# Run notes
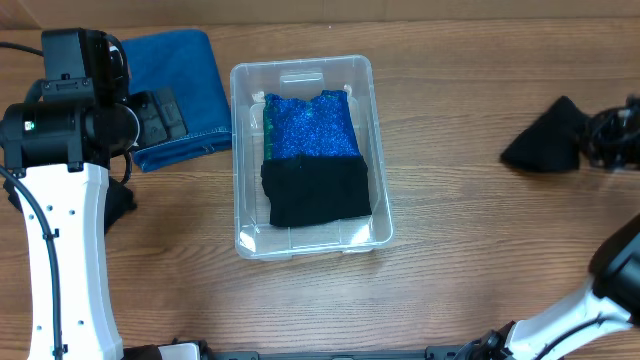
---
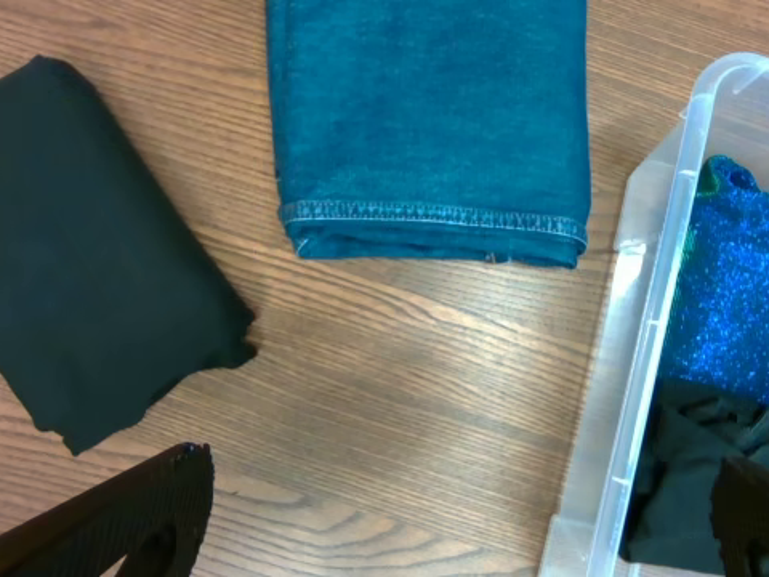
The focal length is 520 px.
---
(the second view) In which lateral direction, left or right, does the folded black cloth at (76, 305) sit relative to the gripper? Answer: Left.
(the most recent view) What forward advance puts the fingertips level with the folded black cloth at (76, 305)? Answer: 0.219 m.
